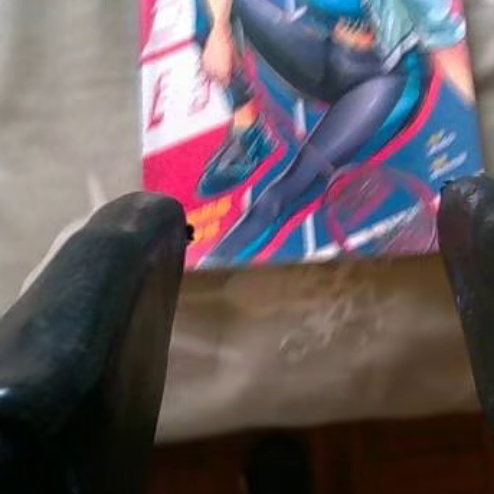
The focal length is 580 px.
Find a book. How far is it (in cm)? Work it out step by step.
Pixel: (310, 123)
Endpoints: (141, 91), (471, 87)
Apparent size = sqrt((471 - 141)**2 + (91 - 87)**2) = 330 px
Real size ~ 14.5 cm
Distance from the camera = focal length * real size / apparent size = 580 * 14.5 / 330 = 25.5 cm
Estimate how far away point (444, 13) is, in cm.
25.1
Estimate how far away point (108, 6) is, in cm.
27.0
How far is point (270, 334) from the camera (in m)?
0.257
